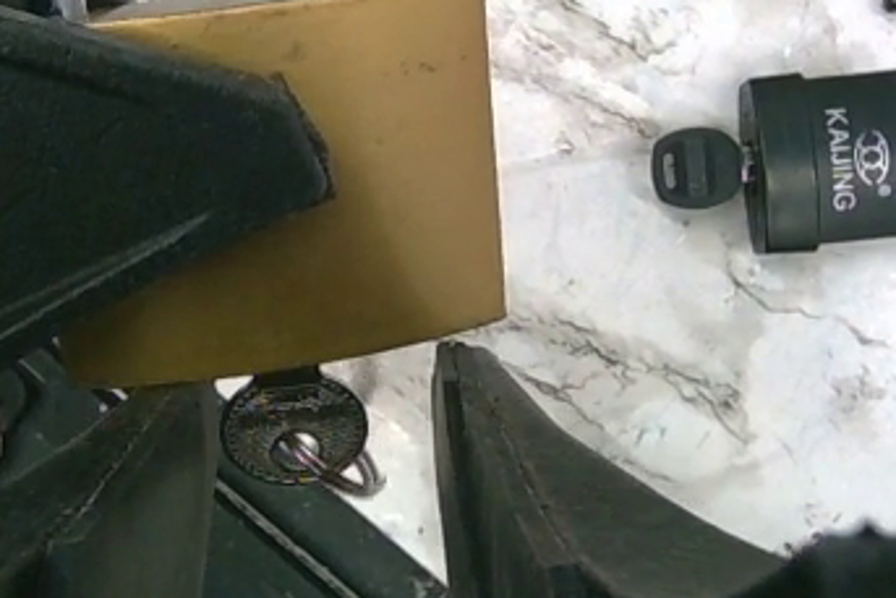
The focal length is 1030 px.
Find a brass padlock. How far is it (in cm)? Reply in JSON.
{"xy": [403, 168], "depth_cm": 11.9}
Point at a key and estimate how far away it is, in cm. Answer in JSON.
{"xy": [293, 437], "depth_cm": 13.6}
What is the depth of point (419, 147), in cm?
11.9
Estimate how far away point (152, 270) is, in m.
0.11
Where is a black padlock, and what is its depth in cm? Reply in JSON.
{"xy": [837, 163], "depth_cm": 31.4}
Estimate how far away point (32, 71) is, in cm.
10.0
